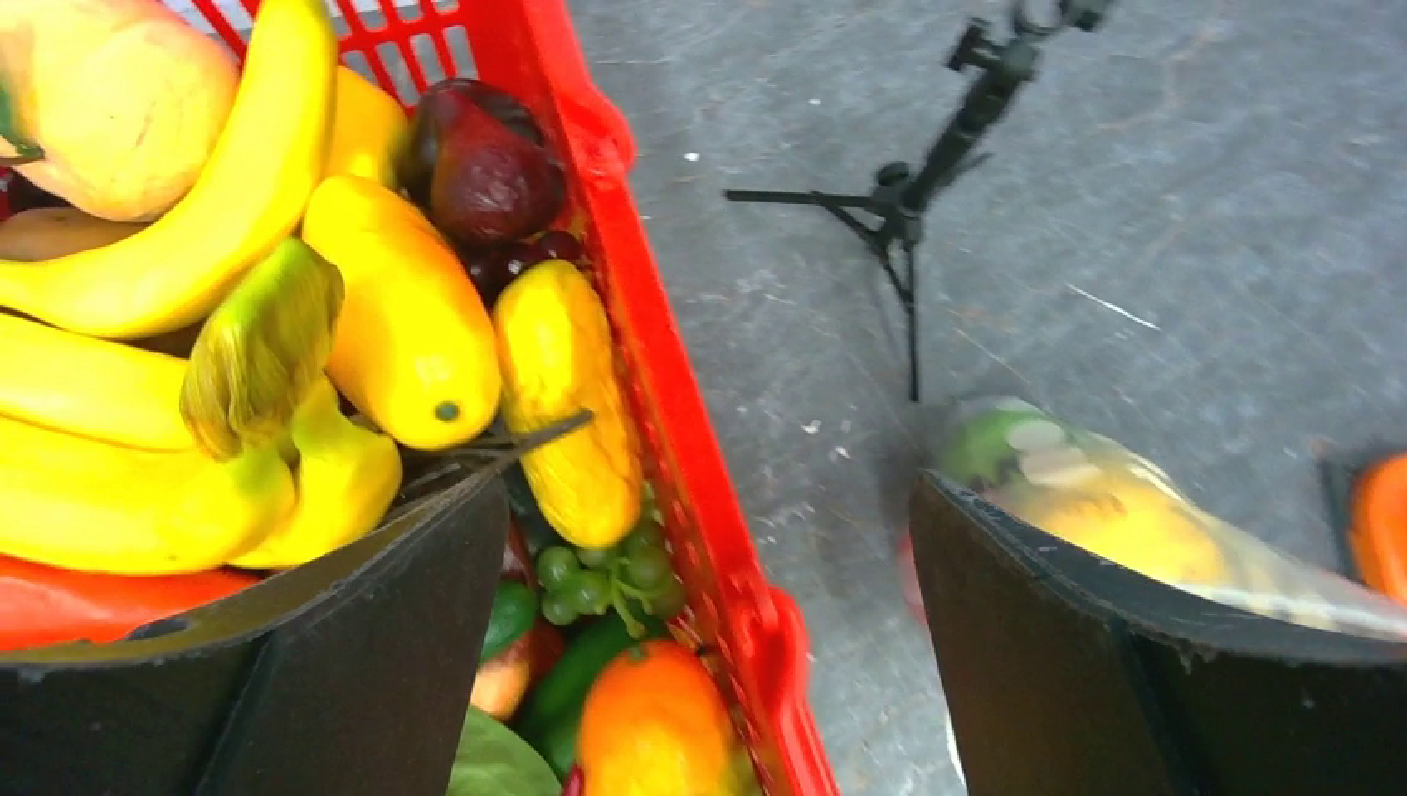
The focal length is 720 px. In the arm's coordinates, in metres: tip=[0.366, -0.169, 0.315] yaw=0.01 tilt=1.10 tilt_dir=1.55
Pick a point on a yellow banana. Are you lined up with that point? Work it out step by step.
Yellow banana: pixel (125, 291)
Spot straight below the gripper: (693, 511)
Gap right in the image ≈ -0.185 m
Gap up in the image ≈ 0.071 m
Image right, in the arm's axes = (cos(yaw), sin(yaw)) = (cos(0.01), sin(0.01)) = (1.000, 0.010)
Image up, in the arm's axes = (-sin(yaw), cos(yaw)) = (-0.010, 1.000)
Move = gap right × image right + gap up × image up = -0.185 × (1.000, 0.010) + 0.071 × (-0.010, 1.000) = (-0.186, 0.069) m
Target = tip + move = (0.366, -0.169) + (-0.186, 0.069) = (0.180, -0.100) m
Length of the move = √((-0.186)² + 0.069²) = 0.198 m
Lined up (within 0.02 m)? 0.198 ≥ 0.02, so no
